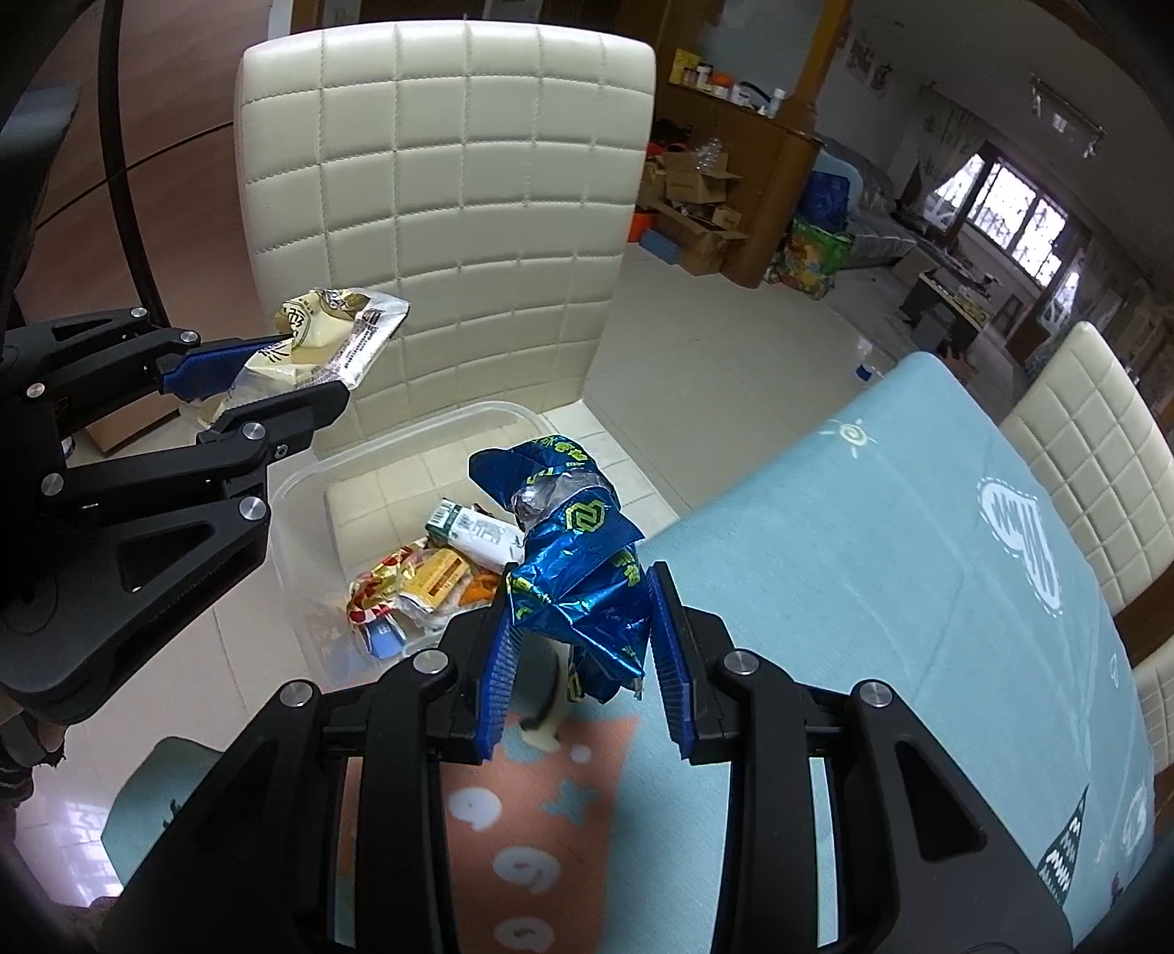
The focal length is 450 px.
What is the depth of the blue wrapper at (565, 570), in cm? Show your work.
Physical size: about 3.1 cm
Endpoints: (508, 588), (633, 550)
Apparent size = sqrt((633 - 508)^2 + (588 - 550)^2) = 131 px
Depth = focal length * physical size / apparent size = 450 * 3.1 / 131 = 10.6 cm
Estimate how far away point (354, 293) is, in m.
0.150
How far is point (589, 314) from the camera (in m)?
0.532
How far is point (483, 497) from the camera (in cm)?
55.1
